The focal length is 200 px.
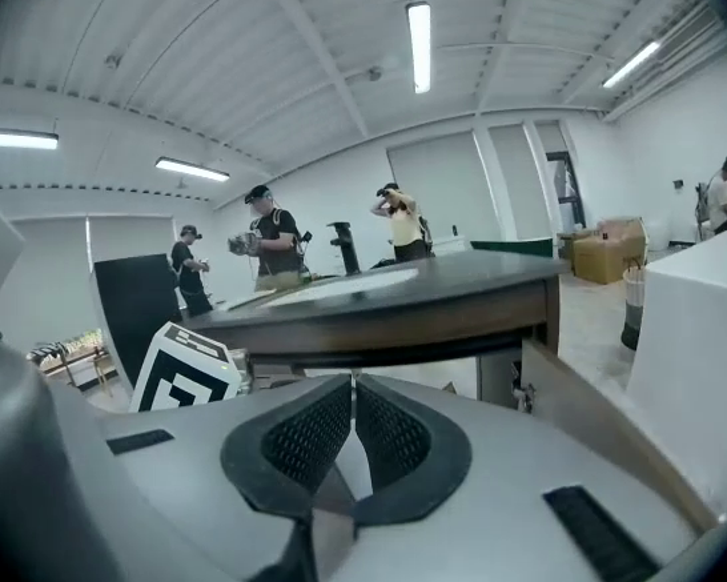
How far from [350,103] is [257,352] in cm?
285.8

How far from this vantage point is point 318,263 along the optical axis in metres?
3.532

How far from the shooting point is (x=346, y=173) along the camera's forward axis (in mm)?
3096

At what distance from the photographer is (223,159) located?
2.144m

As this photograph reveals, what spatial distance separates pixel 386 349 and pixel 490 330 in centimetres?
12.6

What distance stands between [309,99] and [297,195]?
175.7cm

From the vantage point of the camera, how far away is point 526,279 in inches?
7.40

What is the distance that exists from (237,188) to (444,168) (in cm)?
403.7

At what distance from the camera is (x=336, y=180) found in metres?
3.159

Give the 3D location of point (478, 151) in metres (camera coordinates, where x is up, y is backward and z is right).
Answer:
(2.322, -2.670, 1.974)

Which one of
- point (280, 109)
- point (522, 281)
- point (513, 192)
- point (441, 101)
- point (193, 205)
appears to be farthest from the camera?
point (193, 205)

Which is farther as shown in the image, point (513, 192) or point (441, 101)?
point (513, 192)

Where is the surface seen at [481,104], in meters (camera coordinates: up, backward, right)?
(2.782, -2.066, 1.829)

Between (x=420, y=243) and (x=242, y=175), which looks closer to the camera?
(x=420, y=243)

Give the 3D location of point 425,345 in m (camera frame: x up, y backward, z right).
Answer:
(-0.068, -0.239, 0.076)

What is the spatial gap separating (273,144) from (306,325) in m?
3.546

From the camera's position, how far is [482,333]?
0.701 ft

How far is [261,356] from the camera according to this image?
31.3 centimetres

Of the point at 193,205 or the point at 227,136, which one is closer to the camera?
the point at 227,136

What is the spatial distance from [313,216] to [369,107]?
6.541 feet

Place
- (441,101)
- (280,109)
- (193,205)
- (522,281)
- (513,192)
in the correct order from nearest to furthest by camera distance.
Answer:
(522,281), (280,109), (441,101), (513,192), (193,205)

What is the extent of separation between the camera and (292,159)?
10.066ft

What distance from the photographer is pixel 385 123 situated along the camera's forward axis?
2578 millimetres
